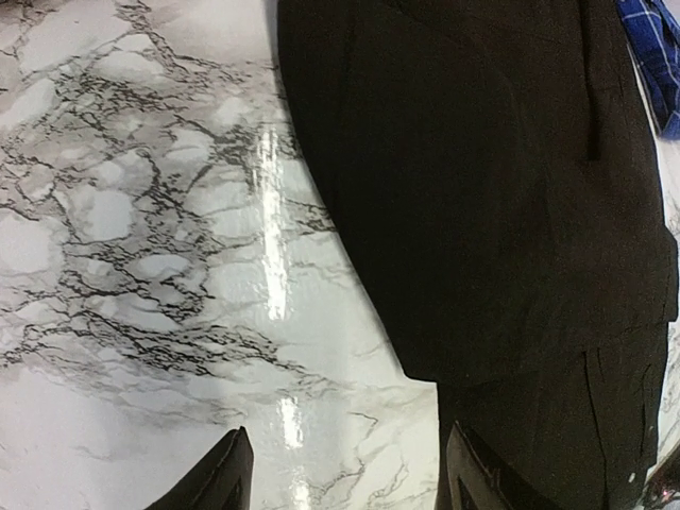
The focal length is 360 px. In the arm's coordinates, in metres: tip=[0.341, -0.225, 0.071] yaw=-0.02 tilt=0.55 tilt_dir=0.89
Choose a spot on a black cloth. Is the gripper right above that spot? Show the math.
Black cloth: pixel (475, 138)
Spot straight below the gripper: (300, 382)
Error right in the picture ≈ 0.088 m
Error up in the picture ≈ 0.114 m
Picture right, in the arm's axes = (cos(yaw), sin(yaw)) = (cos(-0.02), sin(-0.02)) = (1.000, -0.020)
Picture up, in the arm's axes = (-sin(yaw), cos(yaw)) = (0.020, 1.000)
Move = error right × picture right + error up × picture up = 0.088 × (1.000, -0.020) + 0.114 × (0.020, 1.000) = (0.090, 0.112) m
Target = tip + move = (0.341, -0.225) + (0.090, 0.112) = (0.431, -0.113) m
Distance to move = √(0.090² + 0.112²) = 0.144 m
Lined up (within 0.02 m)? 0.144 ≥ 0.02, so no
